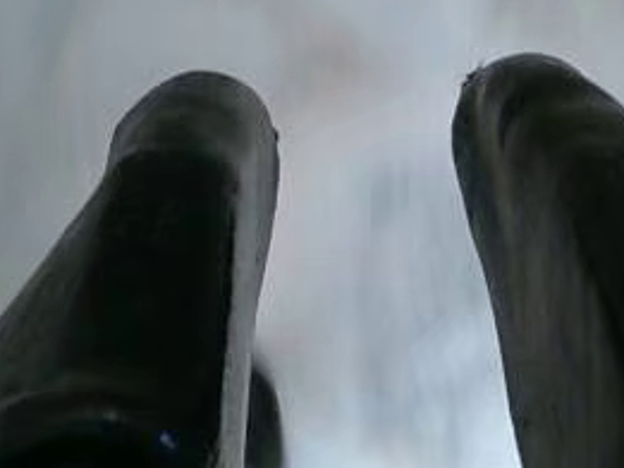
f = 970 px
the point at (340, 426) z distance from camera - 67 cm
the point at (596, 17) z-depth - 68 cm
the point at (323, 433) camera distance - 67 cm
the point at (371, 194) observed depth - 67 cm
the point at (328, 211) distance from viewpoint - 67 cm
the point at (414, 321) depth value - 67 cm
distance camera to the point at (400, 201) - 67 cm
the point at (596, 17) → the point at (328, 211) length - 24 cm
